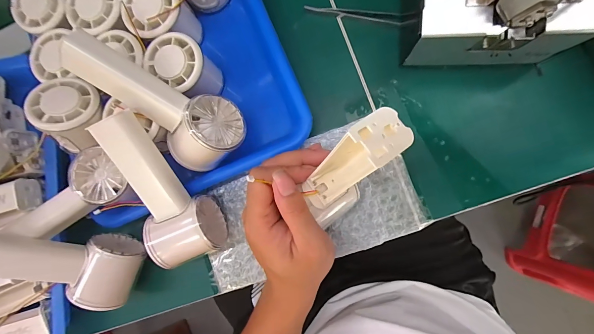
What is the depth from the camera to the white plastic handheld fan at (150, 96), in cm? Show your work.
Opposite edges: (60, 54), (242, 142)
True size across the line of sight ≈ 17.6 cm
Size in the image = sqrt((242 - 60)^2 + (142 - 54)^2) = 202 px
Focal length ≈ 300 px
Distance = focal length * true size / size in the image = 300 * 17.6 / 202 = 26.1 cm
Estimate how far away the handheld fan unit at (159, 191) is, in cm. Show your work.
Opposite edges: (124, 109), (195, 256)
True size across the line of sight ≈ 14.9 cm
Size in the image = sqrt((195 - 124)^2 + (256 - 109)^2) = 163 px
Distance = focal length * true size / size in the image = 300 * 14.9 / 163 = 27.4 cm
